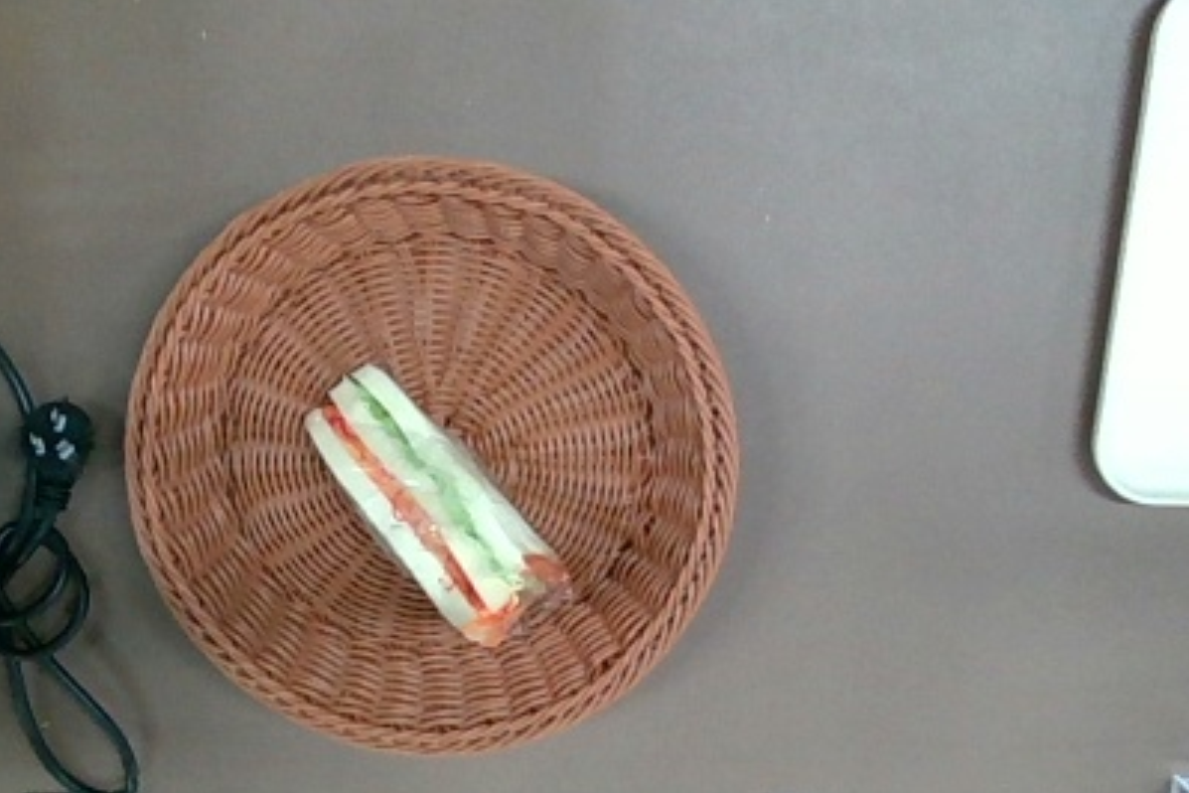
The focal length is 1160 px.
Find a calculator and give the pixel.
I don't see a calculator.
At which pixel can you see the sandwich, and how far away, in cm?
column 439, row 502, 51.9 centimeters
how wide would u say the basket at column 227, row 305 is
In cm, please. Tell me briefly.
Measured across, the basket at column 227, row 305 comes to 29.1 centimeters.
